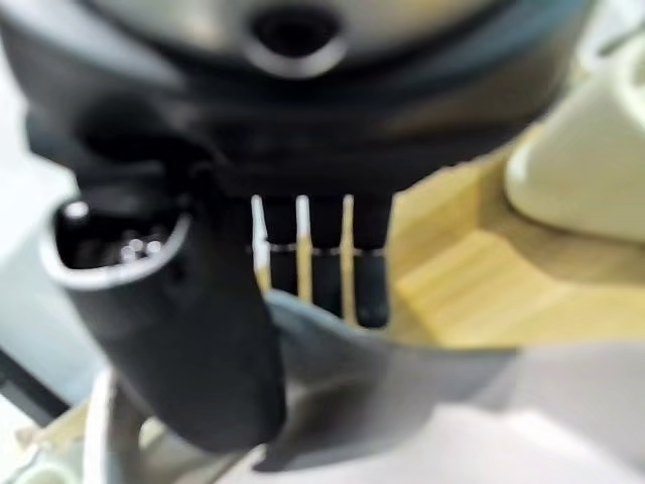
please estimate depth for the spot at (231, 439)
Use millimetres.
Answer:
81 millimetres, roughly.
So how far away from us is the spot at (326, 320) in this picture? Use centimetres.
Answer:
Looks like 10.6 centimetres.
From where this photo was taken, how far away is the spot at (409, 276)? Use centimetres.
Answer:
Its depth is about 21.4 centimetres.
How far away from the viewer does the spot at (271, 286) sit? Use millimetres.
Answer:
Estimated at 130 millimetres.
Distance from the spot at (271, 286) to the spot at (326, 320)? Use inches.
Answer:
Approximately 1.4 inches.
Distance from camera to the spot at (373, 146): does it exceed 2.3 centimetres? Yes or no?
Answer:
Yes.
